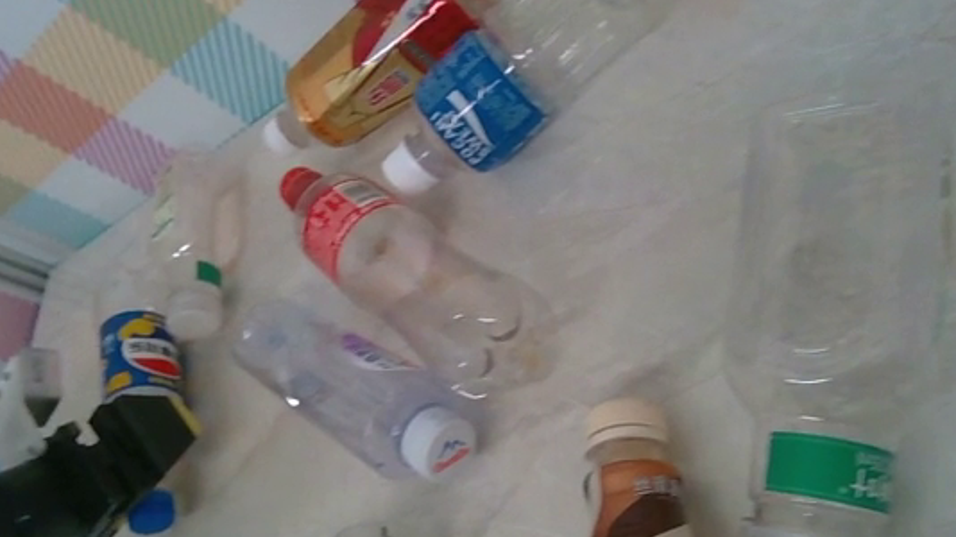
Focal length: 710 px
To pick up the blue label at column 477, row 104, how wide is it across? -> 6.3 centimetres
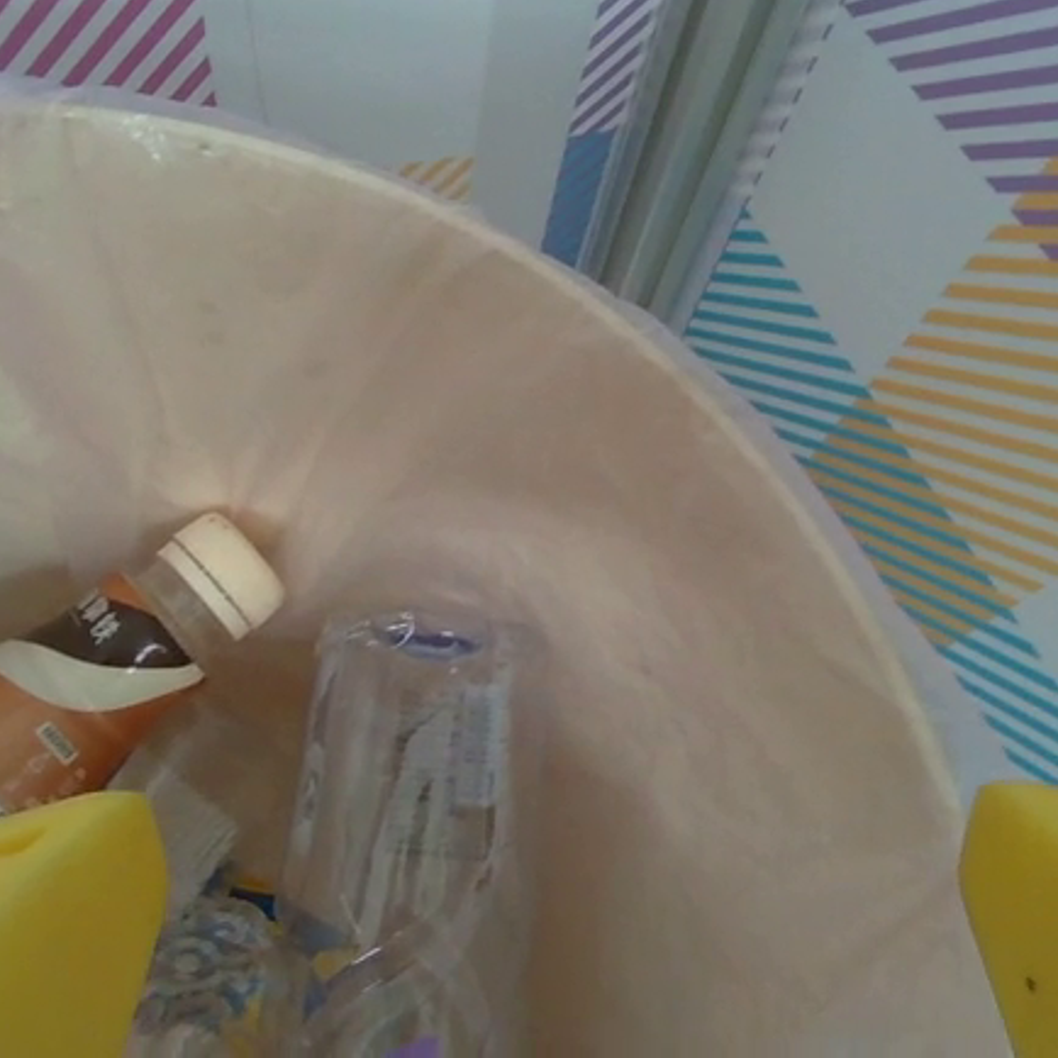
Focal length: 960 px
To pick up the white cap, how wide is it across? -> 1.8 centimetres
